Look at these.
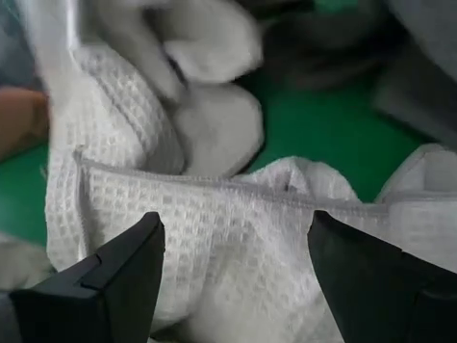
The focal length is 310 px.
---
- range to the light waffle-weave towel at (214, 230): 5.9 in.
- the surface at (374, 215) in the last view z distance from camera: 6.1 in.
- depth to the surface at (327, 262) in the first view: 3.7 in.
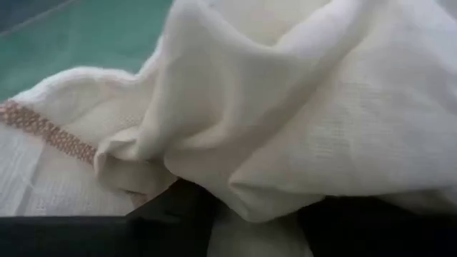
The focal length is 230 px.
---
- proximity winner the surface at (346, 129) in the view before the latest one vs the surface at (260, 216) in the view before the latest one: The surface at (260, 216) in the view before the latest one.
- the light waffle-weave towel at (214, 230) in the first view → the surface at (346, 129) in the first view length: 6.2 in.
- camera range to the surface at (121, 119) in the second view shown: 3.4 in.
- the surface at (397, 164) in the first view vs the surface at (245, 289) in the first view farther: The surface at (397, 164) in the first view.
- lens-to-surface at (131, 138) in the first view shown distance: 7.0 in.
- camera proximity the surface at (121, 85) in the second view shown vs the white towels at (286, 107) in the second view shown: The white towels at (286, 107) in the second view shown.
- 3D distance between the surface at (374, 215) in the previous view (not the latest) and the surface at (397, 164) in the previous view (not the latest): 4.0 in.
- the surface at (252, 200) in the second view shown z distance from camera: 2.6 in.
